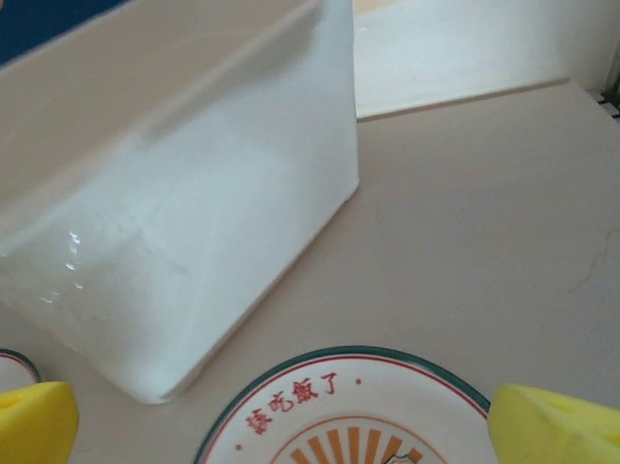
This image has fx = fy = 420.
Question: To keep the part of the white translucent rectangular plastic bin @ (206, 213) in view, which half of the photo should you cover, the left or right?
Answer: right

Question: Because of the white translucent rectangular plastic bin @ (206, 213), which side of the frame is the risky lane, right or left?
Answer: left

